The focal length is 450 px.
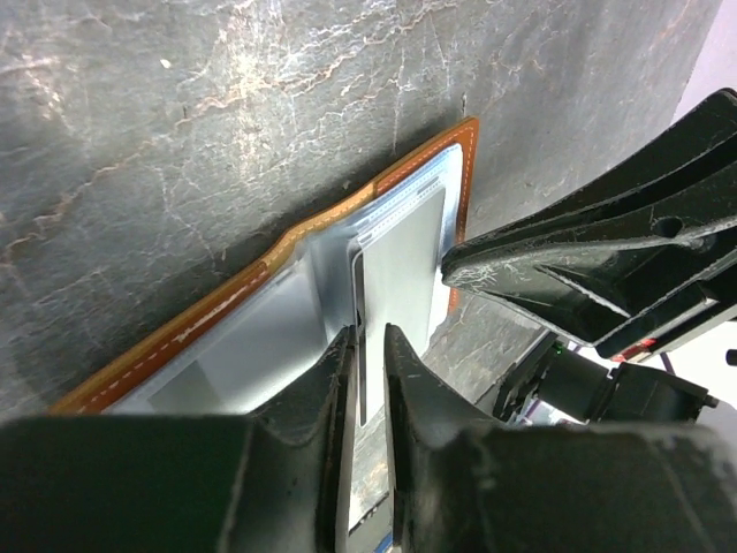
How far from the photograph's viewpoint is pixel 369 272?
14.2 centimetres

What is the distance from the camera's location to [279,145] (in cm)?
11.3

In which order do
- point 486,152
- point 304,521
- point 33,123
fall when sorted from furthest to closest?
point 486,152 → point 33,123 → point 304,521

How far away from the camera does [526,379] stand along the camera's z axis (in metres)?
0.447

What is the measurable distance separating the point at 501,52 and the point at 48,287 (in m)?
0.170

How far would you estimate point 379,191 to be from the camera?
0.139 m

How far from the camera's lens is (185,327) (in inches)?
4.27

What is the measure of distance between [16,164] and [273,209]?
2.21 inches

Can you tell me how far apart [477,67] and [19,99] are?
0.144 metres

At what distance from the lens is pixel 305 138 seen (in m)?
0.118

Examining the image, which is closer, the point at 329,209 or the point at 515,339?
the point at 329,209

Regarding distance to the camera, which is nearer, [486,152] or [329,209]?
[329,209]

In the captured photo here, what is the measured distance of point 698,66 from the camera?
0.533 meters

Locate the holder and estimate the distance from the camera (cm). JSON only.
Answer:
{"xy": [379, 191], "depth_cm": 13.9}

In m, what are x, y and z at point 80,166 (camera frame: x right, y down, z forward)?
(-0.053, -0.020, 0.080)

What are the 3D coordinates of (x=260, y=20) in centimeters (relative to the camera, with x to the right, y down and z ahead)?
(-2.4, -5.5, 9.5)

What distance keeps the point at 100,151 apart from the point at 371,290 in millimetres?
86

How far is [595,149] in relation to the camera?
340 millimetres
